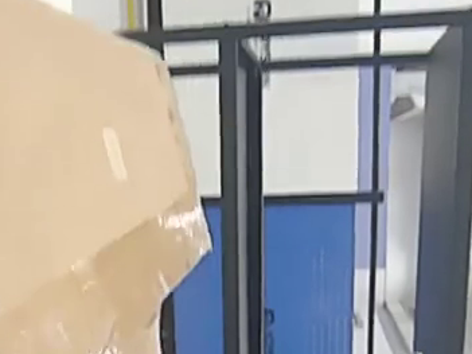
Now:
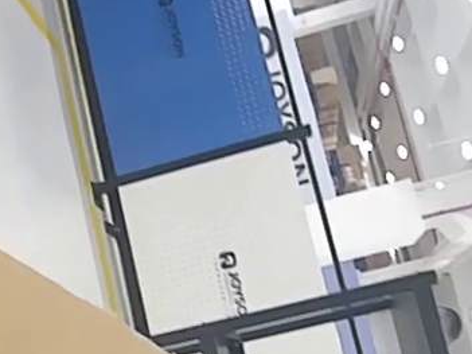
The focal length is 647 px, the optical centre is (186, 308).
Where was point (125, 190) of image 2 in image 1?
out of view
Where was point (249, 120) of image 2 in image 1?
out of view
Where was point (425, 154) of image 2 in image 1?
out of view
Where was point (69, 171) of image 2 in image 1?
out of view
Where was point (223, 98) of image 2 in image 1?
out of view
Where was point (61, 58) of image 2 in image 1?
out of view
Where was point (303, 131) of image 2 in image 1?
out of view
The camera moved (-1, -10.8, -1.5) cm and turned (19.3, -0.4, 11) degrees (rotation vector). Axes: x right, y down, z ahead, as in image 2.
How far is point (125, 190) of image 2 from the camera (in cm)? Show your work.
Match in image 1: out of view, so can't triangulate
Depth: about 334.6 cm
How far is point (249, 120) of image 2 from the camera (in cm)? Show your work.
Match in image 1: out of view, so can't triangulate
Depth: about 323.1 cm
